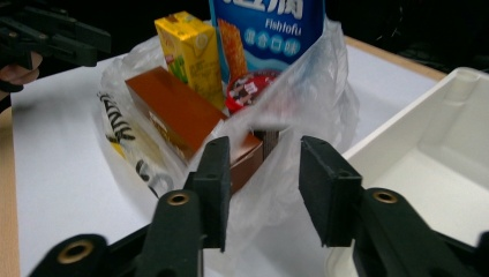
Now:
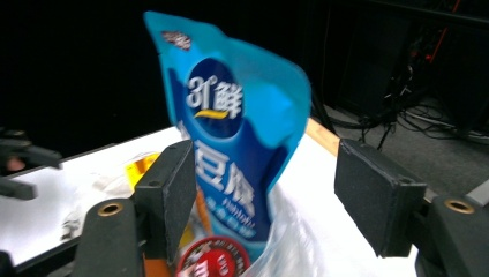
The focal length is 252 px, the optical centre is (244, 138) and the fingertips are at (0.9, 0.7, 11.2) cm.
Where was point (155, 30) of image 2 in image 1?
out of view
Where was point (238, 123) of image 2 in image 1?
out of view
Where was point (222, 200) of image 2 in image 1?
[264, 22]
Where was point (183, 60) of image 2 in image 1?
out of view
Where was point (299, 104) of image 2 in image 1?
out of view
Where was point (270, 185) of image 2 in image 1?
out of view
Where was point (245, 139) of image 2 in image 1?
out of view
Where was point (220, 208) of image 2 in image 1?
[263, 32]
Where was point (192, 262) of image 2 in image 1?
[239, 84]
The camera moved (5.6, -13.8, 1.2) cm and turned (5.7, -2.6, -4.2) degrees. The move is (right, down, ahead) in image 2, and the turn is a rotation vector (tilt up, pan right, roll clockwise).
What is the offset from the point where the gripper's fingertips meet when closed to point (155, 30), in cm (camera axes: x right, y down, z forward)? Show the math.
In image 1: out of view, so can't triangulate
Estimated depth ~ 22.4 cm
Right of the camera = (x - centre x) * depth / focal length = (155 - 244) * 22.4 / 252 = -7.9 cm
Down from the camera = (y - centre y) * depth / focal length = (30 - 138) * 22.4 / 252 = -9.6 cm
Offset = (right, down, depth) - fingertips = (-7.9, -9.6, 22.4) - (0.9, 0.7, 11.2) = (-8.8, -10.3, 11.2) cm
Between the fingers? no
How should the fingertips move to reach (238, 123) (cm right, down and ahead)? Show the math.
In image 1: out of view, so can't triangulate
Estimated depth ~ 18.4 cm
Right of the camera = (x - centre x) * depth / focal length = (238 - 244) * 18.4 / 252 = -0.4 cm
Down from the camera = (y - centre y) * depth / focal length = (123 - 138) * 18.4 / 252 = -1.1 cm
Offset = (right, down, depth) - fingertips = (-0.4, -1.1, 18.4) - (0.9, 0.7, 11.2) = (-1.3, -1.8, 7.2) cm
Between the fingers? no
